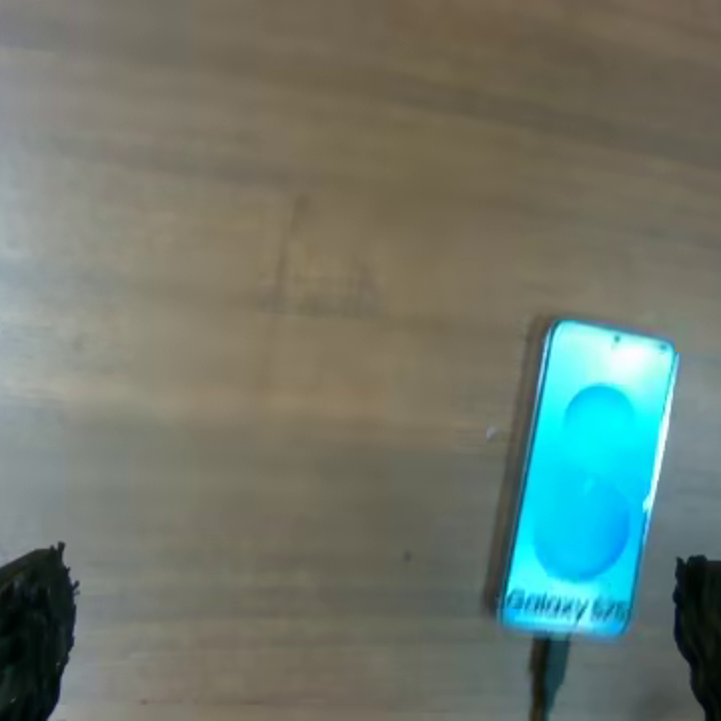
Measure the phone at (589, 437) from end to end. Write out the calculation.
Actual span ≈ 14.8 cm
Opposite edges: (552, 633), (611, 326)
Span in the image = √((611 − 552)² + (633 − 326)²) = 313 px
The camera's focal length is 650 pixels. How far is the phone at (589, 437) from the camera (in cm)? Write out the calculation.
Depth = focal length × actual span / span in the image = 650 × 14.8 / 313 = 30.7 cm
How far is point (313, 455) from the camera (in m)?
0.284
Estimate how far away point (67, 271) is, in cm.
25.7
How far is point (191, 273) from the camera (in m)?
0.269
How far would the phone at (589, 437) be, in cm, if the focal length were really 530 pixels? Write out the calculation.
Depth = focal length × actual span / span in the image = 530 × 14.8 / 313 = 25.1 cm
